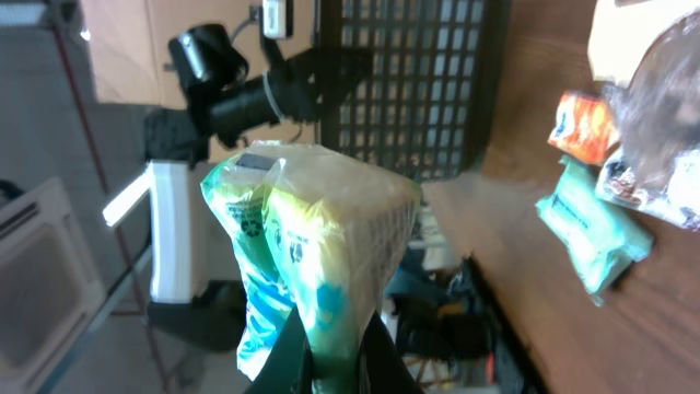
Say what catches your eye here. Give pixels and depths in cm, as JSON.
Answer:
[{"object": "packet", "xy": [312, 229], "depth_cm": 6.9}]

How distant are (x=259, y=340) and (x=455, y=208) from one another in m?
0.67

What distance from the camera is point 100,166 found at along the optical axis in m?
3.35

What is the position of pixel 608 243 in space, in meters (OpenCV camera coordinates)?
(0.217, 0.040, 0.292)

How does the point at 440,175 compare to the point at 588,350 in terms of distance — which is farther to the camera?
the point at 440,175

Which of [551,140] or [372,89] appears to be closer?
[551,140]

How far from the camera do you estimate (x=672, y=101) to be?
21.3 centimetres

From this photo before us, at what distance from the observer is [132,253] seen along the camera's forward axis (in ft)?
12.17

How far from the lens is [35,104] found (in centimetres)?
302.7

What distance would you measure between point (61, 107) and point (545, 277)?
3908 millimetres

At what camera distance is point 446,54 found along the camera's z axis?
51.0cm

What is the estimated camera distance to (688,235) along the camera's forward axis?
0.25m

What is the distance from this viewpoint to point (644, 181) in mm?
249

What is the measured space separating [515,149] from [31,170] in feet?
13.53

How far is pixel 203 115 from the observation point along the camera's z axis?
417 millimetres

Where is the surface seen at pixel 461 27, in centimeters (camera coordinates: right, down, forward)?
(16.1, -23.6, 49.8)

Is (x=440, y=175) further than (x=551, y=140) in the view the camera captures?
Yes

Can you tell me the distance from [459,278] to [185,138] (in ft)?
1.62
